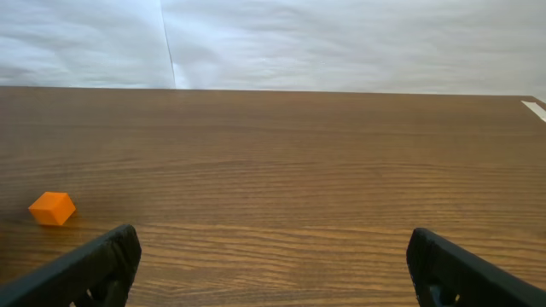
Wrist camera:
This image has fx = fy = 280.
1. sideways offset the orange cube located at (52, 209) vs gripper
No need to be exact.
Close to 248 mm left.
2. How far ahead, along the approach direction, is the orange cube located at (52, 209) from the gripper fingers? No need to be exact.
134 mm from the fingertips.
